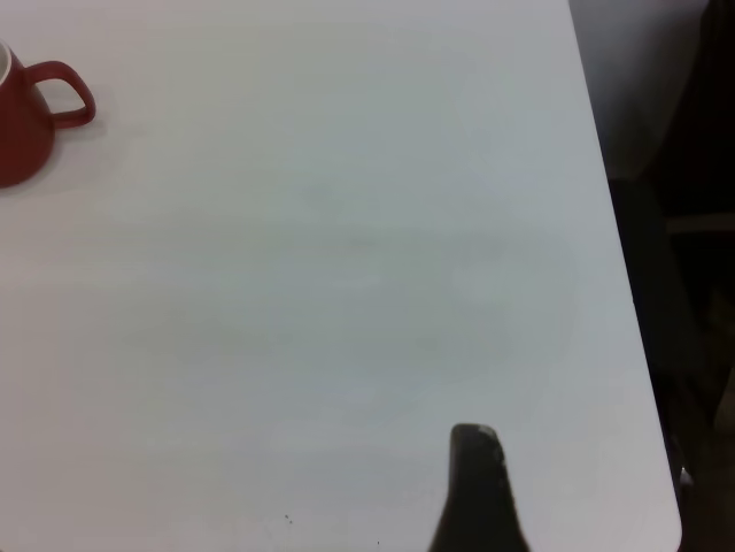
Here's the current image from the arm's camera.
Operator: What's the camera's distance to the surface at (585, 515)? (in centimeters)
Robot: 44.0 centimeters
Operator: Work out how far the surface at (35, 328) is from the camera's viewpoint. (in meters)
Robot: 0.489 meters
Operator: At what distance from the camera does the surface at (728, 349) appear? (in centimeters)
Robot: 83.4 centimeters
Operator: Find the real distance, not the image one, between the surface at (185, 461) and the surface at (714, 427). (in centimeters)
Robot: 57.4 centimeters
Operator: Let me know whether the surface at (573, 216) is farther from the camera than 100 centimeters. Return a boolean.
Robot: False
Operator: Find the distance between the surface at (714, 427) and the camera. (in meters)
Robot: 0.749 meters
